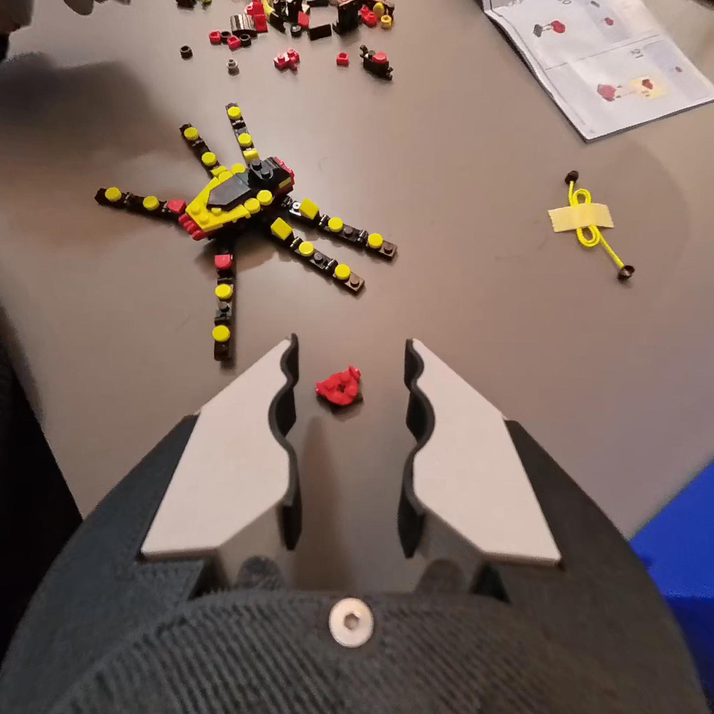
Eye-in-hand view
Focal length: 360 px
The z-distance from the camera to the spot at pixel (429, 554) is 7cm.
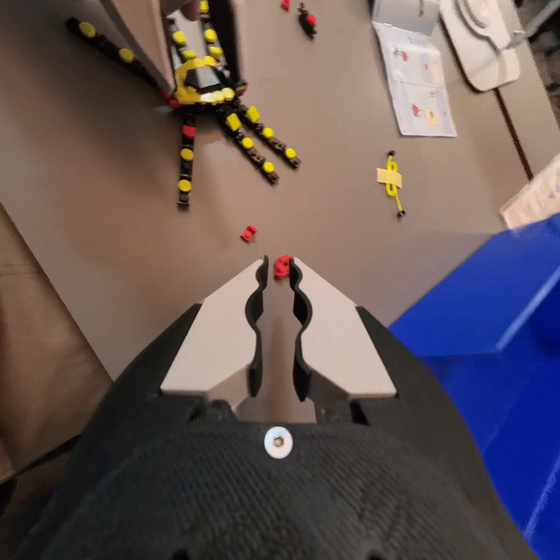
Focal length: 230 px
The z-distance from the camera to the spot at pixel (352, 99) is 24cm.
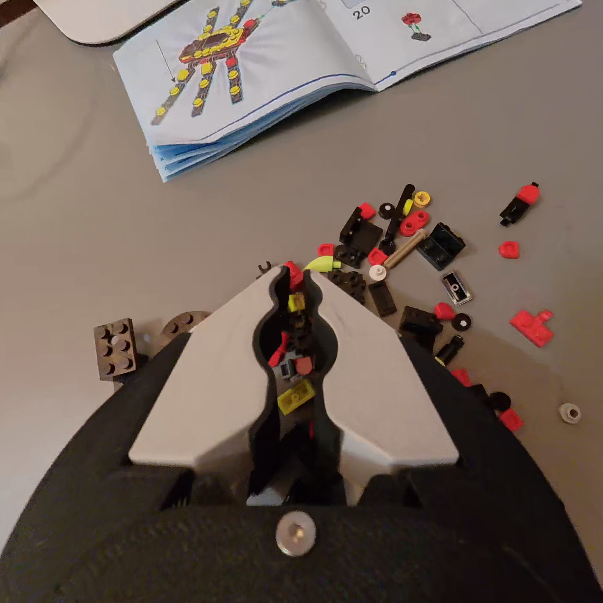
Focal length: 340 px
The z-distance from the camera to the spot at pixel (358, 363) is 9cm.
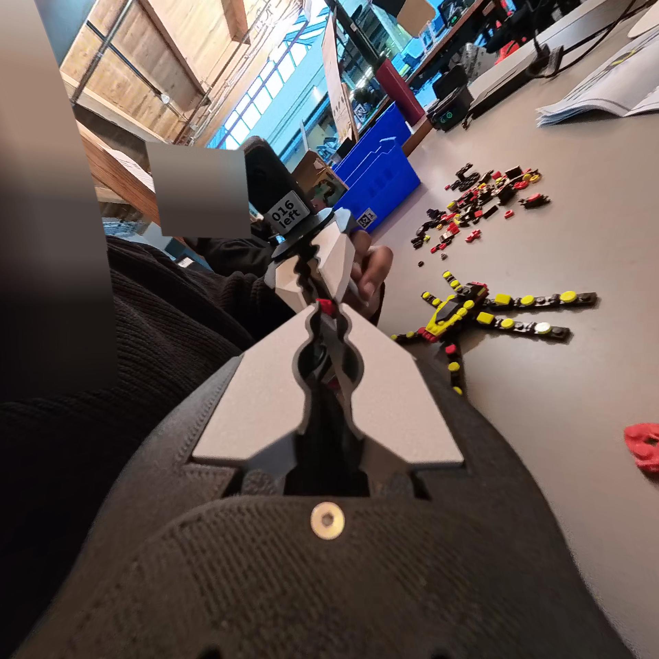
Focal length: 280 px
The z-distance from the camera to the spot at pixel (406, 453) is 7cm.
